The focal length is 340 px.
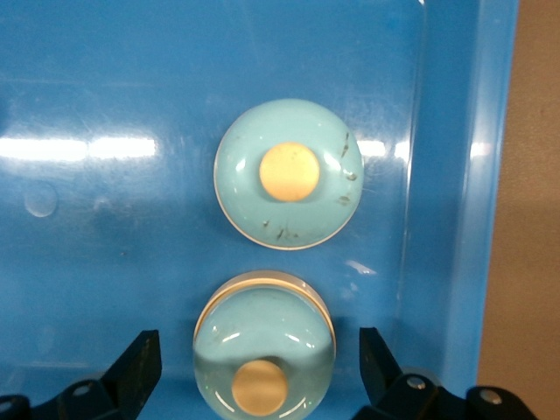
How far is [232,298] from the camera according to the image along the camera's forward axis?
14.0cm

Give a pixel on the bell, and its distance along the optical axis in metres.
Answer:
(289, 173), 0.113 metres

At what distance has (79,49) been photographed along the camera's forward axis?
154 mm

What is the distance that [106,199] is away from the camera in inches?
6.24

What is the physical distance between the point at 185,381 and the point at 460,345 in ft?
0.412

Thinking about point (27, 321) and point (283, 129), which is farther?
point (27, 321)

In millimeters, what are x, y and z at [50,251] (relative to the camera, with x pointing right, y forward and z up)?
(-111, 161, -19)

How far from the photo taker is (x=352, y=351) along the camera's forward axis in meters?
0.163

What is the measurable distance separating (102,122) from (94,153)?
1.5cm

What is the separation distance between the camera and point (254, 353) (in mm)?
124

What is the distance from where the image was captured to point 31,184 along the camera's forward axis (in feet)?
0.520

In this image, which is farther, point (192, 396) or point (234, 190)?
point (192, 396)

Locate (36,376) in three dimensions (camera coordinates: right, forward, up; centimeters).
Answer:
(-12.1, 16.6, -8.2)

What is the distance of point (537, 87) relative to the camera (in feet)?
0.510

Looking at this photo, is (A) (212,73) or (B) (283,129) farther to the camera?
(A) (212,73)

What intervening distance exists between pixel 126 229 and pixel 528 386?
0.689ft

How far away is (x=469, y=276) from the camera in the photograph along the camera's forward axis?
0.130 meters
